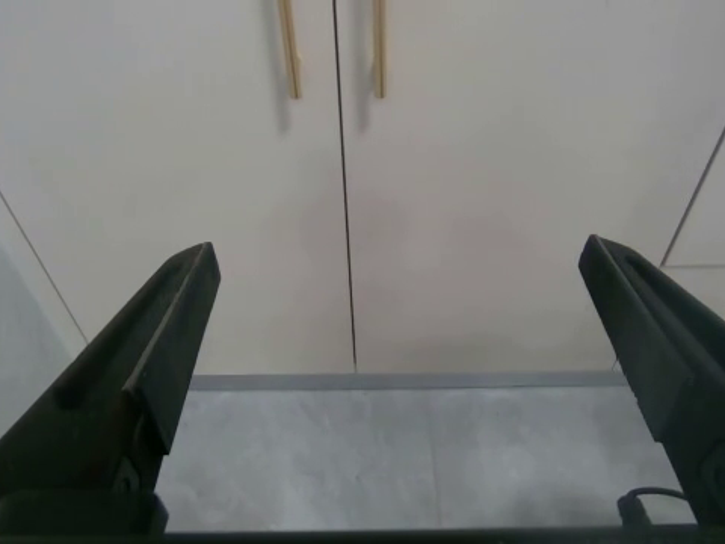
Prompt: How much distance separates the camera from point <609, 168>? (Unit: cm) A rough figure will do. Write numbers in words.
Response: Fifty-four centimetres.

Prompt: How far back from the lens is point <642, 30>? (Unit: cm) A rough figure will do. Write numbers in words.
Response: Forty-five centimetres.

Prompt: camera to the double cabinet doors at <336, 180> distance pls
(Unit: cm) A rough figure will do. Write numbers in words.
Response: Fifty-four centimetres.

